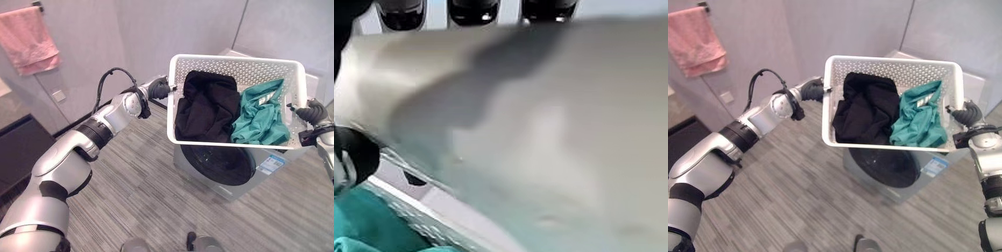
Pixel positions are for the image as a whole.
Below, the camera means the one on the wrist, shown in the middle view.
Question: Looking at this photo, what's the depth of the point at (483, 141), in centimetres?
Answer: Around 9.0 centimeters

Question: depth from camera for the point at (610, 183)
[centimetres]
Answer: Around 8.2 centimeters

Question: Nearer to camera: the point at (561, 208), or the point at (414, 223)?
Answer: The point at (561, 208)

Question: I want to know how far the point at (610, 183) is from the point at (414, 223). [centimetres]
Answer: Around 10.1 centimeters

